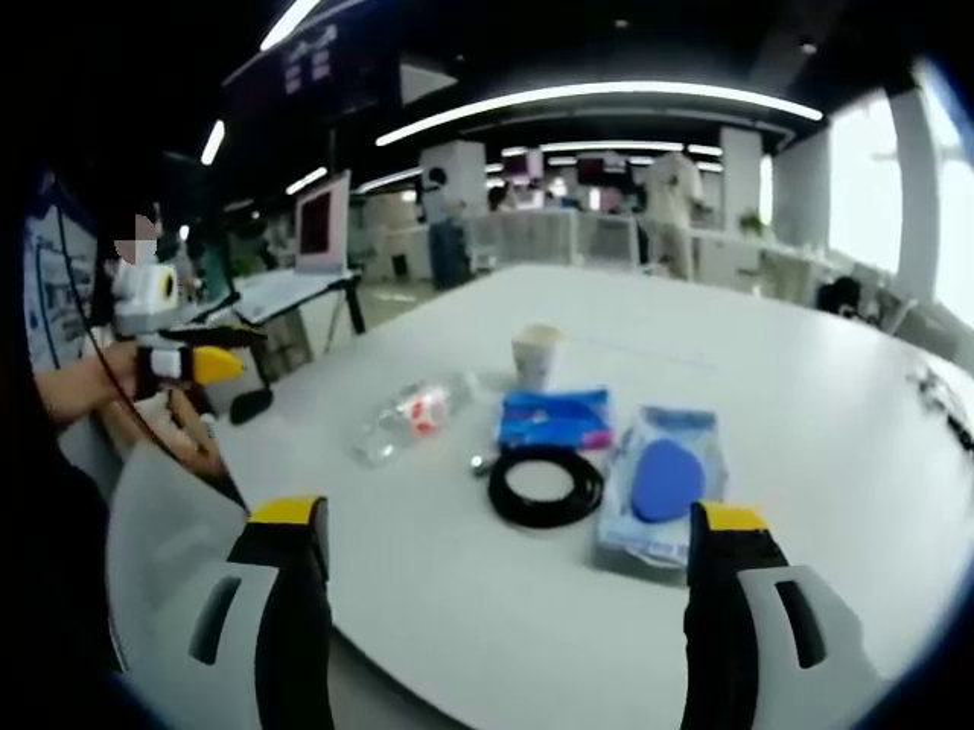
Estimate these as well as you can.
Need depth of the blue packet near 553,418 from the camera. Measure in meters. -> Maybe 0.375 m.
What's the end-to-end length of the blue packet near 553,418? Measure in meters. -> It comes to about 0.126 m.
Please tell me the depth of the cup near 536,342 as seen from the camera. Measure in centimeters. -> 44.8 cm, roughly.
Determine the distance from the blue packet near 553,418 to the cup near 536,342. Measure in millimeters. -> About 119 mm apart.
